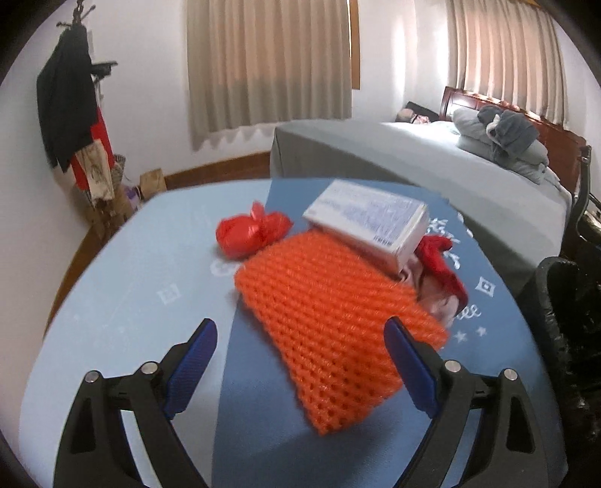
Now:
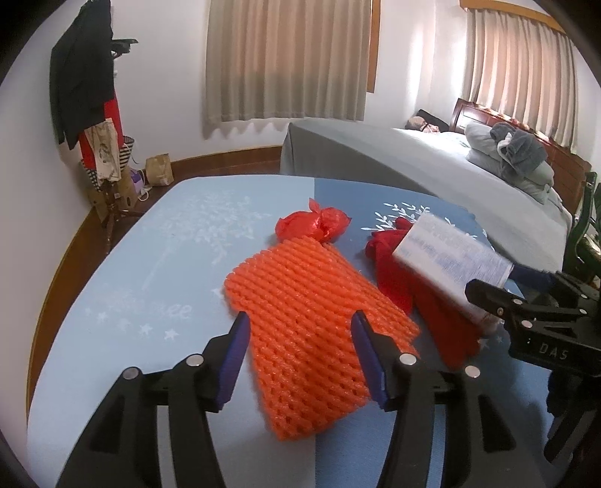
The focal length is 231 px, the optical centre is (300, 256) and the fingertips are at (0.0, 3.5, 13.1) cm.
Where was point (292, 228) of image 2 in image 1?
[231, 235]
